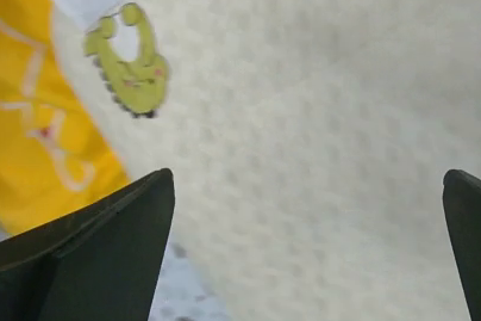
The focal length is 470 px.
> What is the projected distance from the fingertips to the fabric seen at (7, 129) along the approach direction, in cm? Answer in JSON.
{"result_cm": 18.8}
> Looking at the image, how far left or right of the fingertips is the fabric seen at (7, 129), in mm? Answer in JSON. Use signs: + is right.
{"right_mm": -279}
